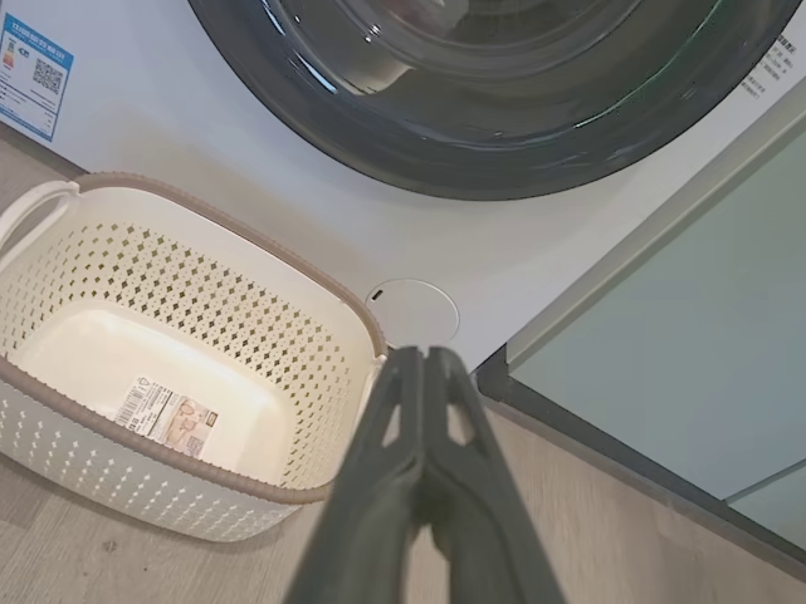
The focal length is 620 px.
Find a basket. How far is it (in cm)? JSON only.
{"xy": [179, 355], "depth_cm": 60.5}
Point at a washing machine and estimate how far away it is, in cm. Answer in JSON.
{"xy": [430, 54], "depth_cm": 52.2}
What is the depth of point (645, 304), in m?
0.67
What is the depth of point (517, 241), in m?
0.63
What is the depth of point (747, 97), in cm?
50.8
